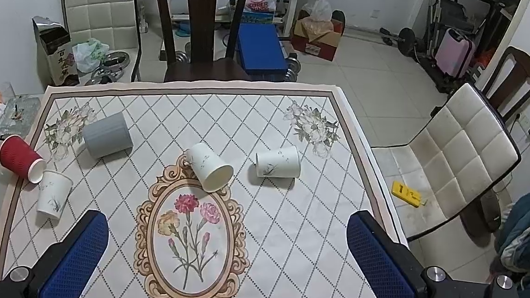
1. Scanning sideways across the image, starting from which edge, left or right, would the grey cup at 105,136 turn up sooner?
left
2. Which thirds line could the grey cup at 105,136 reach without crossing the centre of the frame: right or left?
left
